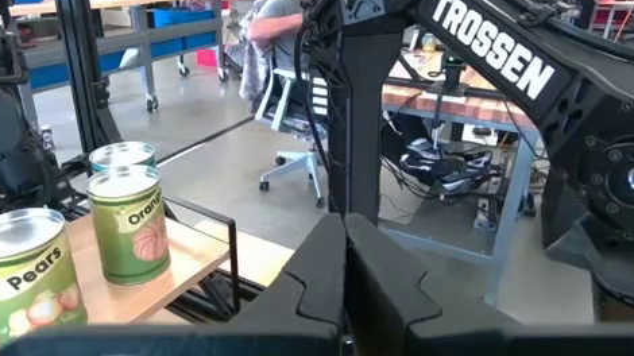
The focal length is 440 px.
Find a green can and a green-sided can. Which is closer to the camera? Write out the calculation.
Green can: pixel (15, 244), depth ≈ 32.2 cm
Green-sided can: pixel (123, 154), depth ≈ 46.6 cm
Compare the depths: 32.2 < 46.6
Closer to the camera: green can
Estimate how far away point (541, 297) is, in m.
1.862
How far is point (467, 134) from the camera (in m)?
2.591
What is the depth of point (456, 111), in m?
1.581
